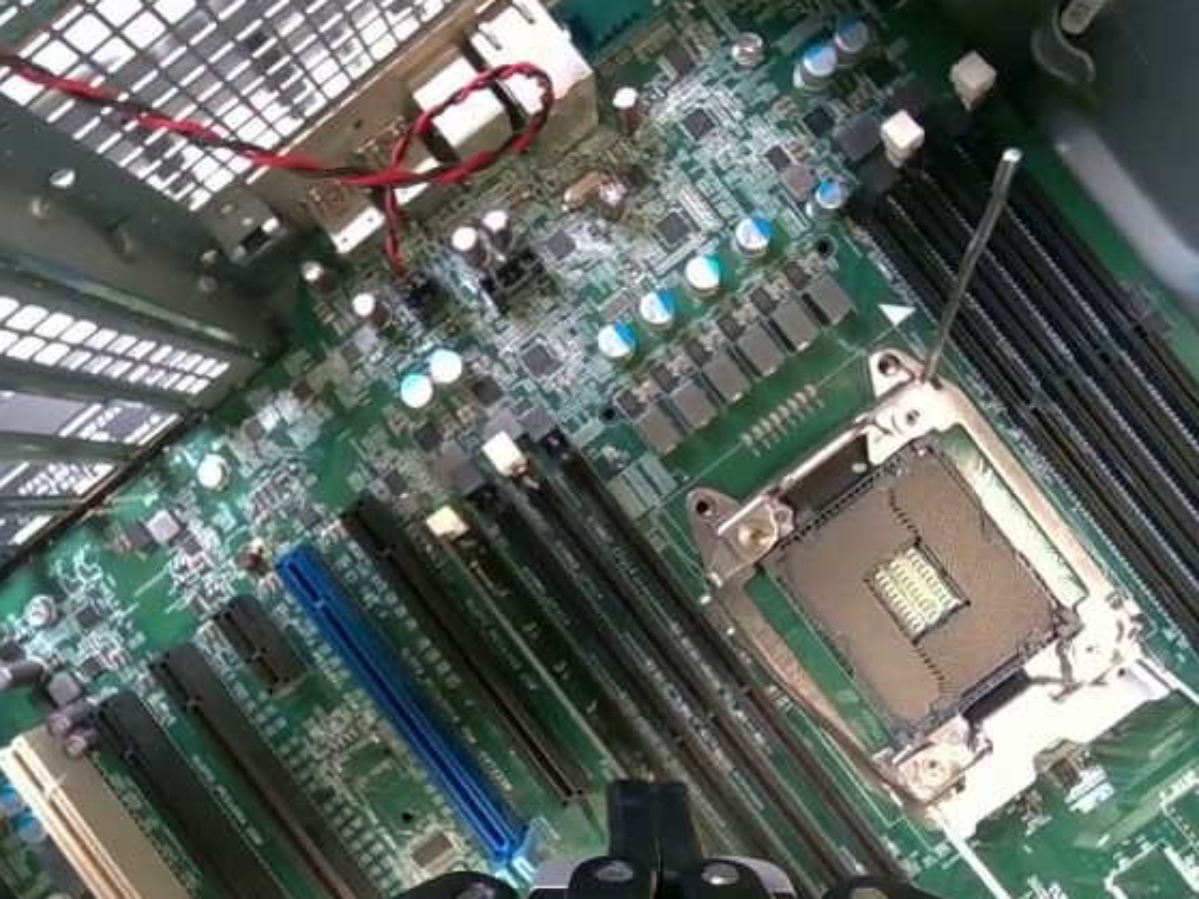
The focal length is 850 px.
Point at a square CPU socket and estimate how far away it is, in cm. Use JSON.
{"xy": [908, 578], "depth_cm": 20.7}
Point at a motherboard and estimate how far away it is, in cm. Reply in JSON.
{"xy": [584, 503], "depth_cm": 20.8}
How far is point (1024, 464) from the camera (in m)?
0.20
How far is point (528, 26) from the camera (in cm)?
18.1
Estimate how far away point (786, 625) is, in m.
0.21
